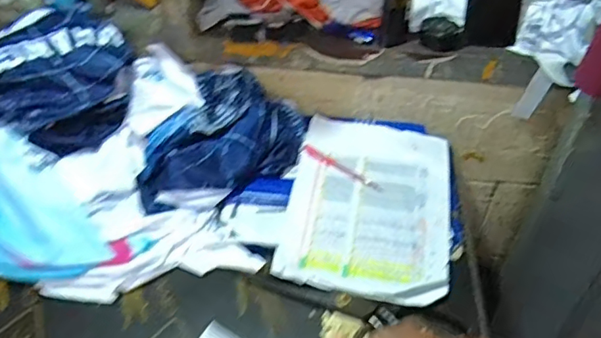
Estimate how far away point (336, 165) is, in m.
0.752
